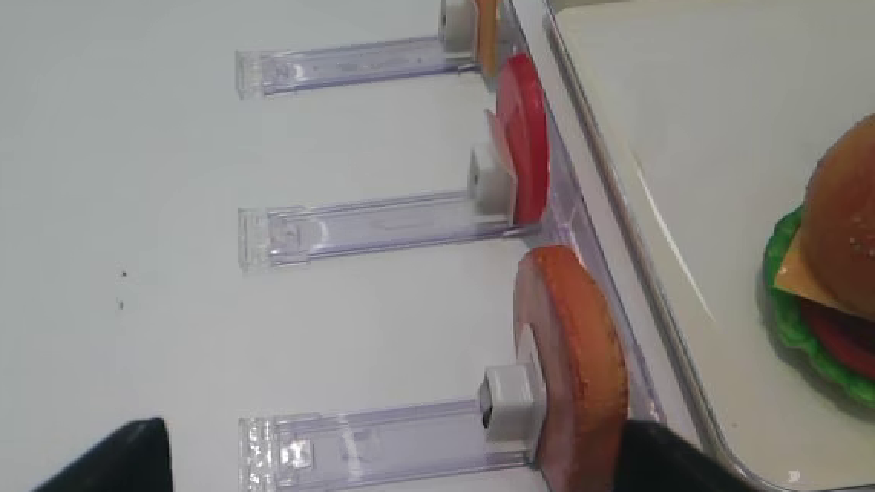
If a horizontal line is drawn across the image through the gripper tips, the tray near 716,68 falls above it.
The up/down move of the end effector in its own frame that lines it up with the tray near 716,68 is 20 mm up.
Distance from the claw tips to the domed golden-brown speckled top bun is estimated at 255 mm.
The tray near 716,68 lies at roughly 452 mm from the camera.
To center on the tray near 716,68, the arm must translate right.
